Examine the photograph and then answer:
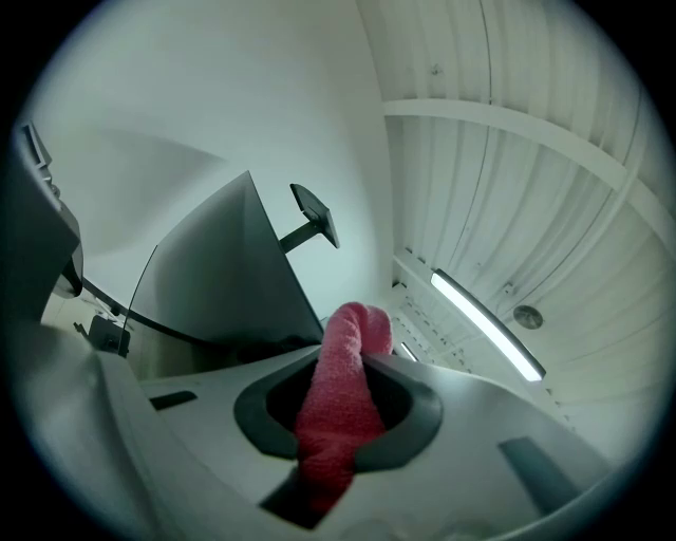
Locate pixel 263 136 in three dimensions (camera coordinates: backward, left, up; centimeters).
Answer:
(-67.9, 42.1, 72.9)

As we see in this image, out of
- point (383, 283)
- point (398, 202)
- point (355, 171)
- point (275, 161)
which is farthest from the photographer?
point (383, 283)

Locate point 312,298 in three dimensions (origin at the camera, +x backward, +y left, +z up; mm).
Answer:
(-1854, 331, -347)

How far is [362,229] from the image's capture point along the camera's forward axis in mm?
1552

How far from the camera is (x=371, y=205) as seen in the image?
1.403 meters

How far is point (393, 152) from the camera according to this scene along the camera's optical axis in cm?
113.2

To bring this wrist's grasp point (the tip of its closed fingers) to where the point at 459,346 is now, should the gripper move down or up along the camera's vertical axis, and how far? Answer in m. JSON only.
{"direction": "down", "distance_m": 1.110}

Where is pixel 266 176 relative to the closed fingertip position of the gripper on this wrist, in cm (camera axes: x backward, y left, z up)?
(-73.1, 43.6, 61.0)

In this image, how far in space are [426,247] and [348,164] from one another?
4.045 ft

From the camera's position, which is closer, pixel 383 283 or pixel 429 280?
pixel 429 280

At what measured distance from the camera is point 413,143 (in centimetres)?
102.1

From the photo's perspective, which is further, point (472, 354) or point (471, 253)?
point (472, 354)

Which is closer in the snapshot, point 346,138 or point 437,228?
point 346,138

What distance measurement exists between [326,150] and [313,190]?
287 mm

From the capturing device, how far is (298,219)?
113.9cm

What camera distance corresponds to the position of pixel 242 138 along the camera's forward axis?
632 mm

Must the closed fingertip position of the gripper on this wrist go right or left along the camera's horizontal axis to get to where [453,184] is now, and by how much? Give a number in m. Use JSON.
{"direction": "right", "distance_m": 0.850}

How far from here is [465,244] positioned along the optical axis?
1158 millimetres

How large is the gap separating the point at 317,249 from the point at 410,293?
2.111 m

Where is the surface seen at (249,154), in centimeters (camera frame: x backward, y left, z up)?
(-70.8, 50.3, 63.9)

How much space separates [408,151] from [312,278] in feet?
4.886

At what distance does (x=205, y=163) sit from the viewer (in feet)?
1.985

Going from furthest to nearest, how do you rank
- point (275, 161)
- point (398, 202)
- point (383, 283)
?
point (383, 283)
point (398, 202)
point (275, 161)

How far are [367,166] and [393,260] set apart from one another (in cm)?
144.1

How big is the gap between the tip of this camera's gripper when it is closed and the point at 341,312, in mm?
24

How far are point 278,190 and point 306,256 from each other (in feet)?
2.047

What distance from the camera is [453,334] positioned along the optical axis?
199.4cm
